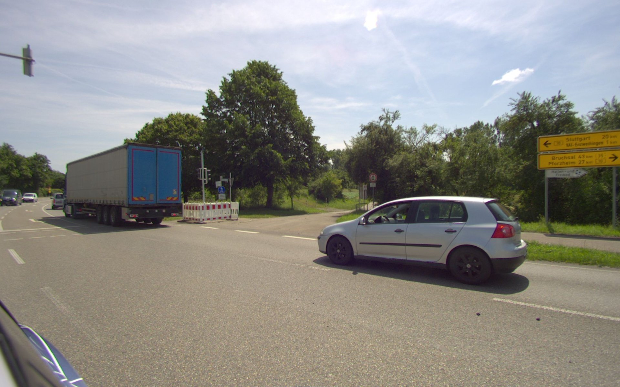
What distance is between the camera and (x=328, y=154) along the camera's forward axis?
103 ft

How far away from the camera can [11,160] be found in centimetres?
7876

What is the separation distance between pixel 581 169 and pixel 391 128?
42.5 ft

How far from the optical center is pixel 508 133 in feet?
61.9

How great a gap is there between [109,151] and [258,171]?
1298 cm

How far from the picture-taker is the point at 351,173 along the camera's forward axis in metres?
24.9

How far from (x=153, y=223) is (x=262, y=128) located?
43.6ft

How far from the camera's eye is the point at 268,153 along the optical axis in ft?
88.8

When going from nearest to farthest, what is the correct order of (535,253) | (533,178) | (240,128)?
1. (535,253)
2. (533,178)
3. (240,128)

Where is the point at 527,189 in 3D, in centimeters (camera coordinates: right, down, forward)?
(1228, -17, 1781)

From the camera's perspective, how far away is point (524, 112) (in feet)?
58.8

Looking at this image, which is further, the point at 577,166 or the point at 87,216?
the point at 87,216

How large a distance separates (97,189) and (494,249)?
19862mm

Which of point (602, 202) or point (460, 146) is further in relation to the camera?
point (460, 146)

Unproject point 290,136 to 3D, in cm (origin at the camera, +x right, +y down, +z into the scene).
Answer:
(-157, -577, 3416)

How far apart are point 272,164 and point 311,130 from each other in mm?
5035

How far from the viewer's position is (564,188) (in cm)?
1523

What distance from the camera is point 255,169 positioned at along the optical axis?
28.4m

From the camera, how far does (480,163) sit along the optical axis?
16.3 metres

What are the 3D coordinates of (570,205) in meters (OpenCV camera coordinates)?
(12.31, 0.59, 14.93)

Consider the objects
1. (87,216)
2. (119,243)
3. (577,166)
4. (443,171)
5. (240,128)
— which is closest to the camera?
(119,243)

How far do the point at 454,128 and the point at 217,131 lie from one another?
18906 millimetres

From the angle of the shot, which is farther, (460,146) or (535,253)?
(460,146)
